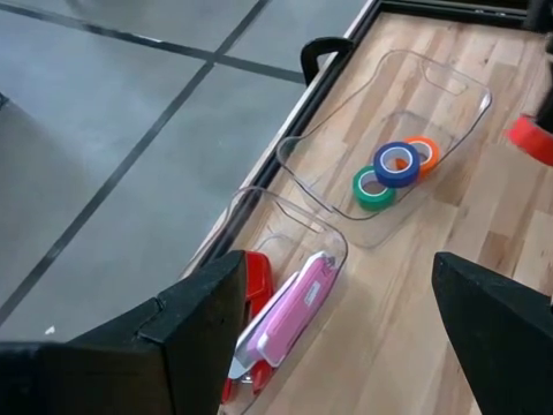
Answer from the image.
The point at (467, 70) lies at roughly 60.2 centimeters from the camera.
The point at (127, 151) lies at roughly 208.0 centimeters from the camera.
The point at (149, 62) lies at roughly 247.4 centimeters from the camera.
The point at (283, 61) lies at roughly 209.7 centimeters from the camera.
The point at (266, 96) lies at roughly 198.9 centimeters from the camera.
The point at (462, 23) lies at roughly 66.2 centimeters from the camera.
